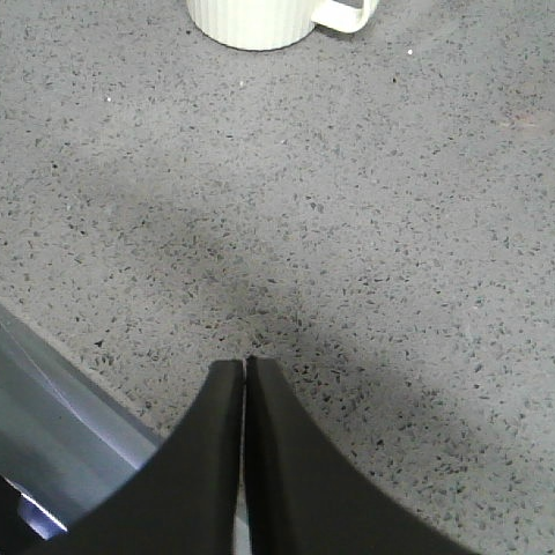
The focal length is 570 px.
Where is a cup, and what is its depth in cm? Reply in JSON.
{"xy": [242, 23], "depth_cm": 28.9}
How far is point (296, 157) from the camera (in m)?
0.27
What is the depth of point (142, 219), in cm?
25.4
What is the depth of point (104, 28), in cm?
30.7
